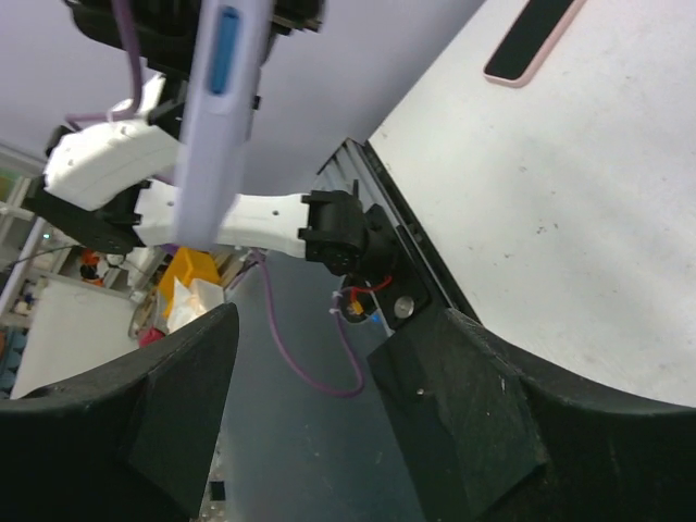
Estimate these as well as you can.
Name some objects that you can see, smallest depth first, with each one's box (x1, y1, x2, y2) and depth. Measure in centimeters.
- pink smartphone: [484, 0, 586, 88], 52.2 cm
- yellow plastic bin: [158, 247, 221, 319], 97.2 cm

